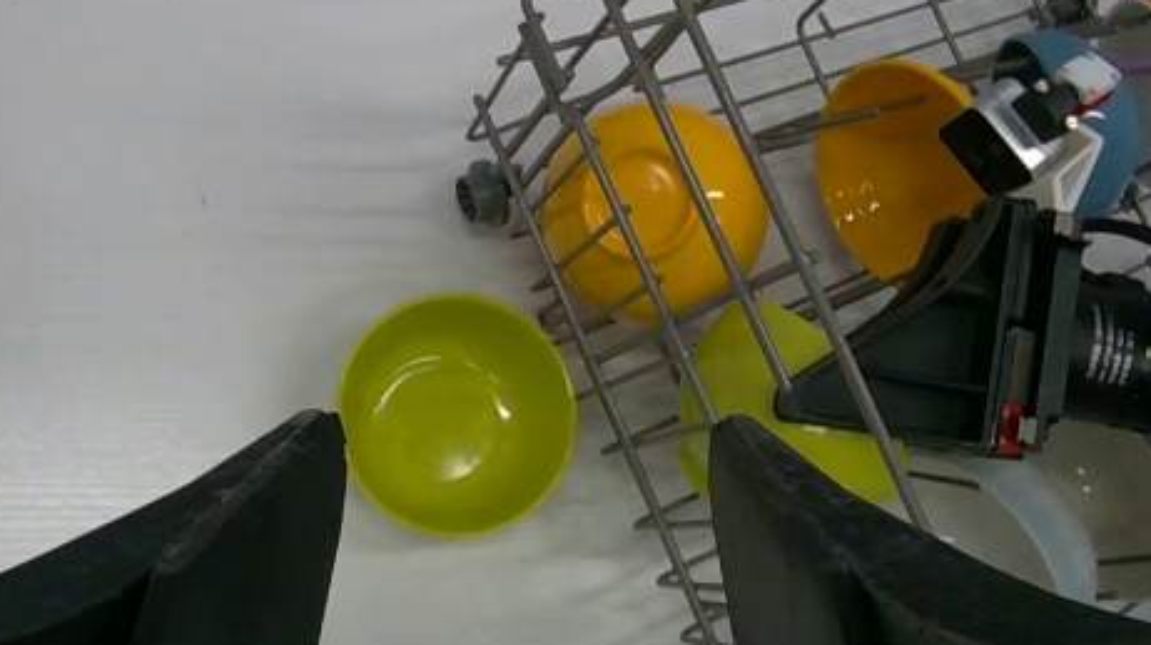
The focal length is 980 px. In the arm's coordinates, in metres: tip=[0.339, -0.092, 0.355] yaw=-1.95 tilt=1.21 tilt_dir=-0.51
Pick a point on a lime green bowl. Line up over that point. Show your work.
Lime green bowl: pixel (457, 409)
Where the gripper would land: (326, 557)
Offset right in the image ≈ 0.059 m
Offset up in the image ≈ 0.072 m
Image right, in the arm's axes = (cos(yaw), sin(yaw)) = (cos(-1.95), sin(-1.95)) = (-0.370, -0.929)
Image up, in the arm's axes = (-sin(yaw), cos(yaw)) = (0.929, -0.370)
Move = offset right · image right + offset up · image up = 0.059 · (-0.370, -0.929) + 0.072 · (0.929, -0.370) = (0.045, -0.081) m
Goal = tip + move = (0.339, -0.092) + (0.045, -0.081) = (0.384, -0.173) m
Length of the move = √(0.045² + (-0.081)²) = 0.093 m
Lined up before the move (within 0.02 m)? 0.093 ≥ 0.02, so no
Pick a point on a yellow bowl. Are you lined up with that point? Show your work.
Yellow bowl: pixel (636, 153)
Where the gripper would land: (326, 557)
Offset right in the image ≈ 0.114 m
Offset up in the image ≈ 0.170 m
Image right, in the arm's axes = (cos(yaw), sin(yaw)) = (cos(-1.95), sin(-1.95)) = (-0.370, -0.929)
Image up, in the arm's axes = (-sin(yaw), cos(yaw)) = (0.929, -0.370)
Move = offset right · image right + offset up · image up = 0.114 · (-0.370, -0.929) + 0.170 · (0.929, -0.370) = (0.116, -0.169) m
Goal = tip + move = (0.339, -0.092) + (0.116, -0.169) = (0.455, -0.261) m
Length of the move = √(0.116² + (-0.169)²) = 0.205 m
Lined up (within 0.02 m)? 0.205 ≥ 0.02, so no
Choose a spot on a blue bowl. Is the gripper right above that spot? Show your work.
Blue bowl: pixel (1050, 48)
Where the gripper would land: (326, 557)
Offset right in the image ≈ 0.294 m
Offset up in the image ≈ 0.219 m
Image right, in the arm's axes = (cos(yaw), sin(yaw)) = (cos(-1.95), sin(-1.95)) = (-0.370, -0.929)
Image up, in the arm's axes = (-sin(yaw), cos(yaw)) = (0.929, -0.370)
Move = offset right · image right + offset up · image up = 0.294 · (-0.370, -0.929) + 0.219 · (0.929, -0.370) = (0.095, -0.354) m
Goal = tip + move = (0.339, -0.092) + (0.095, -0.354) = (0.434, -0.446) m
Length of the move = √(0.095² + (-0.354)²) = 0.367 m
Lined up (within 0.02 m)? 0.367 ≥ 0.02, so no
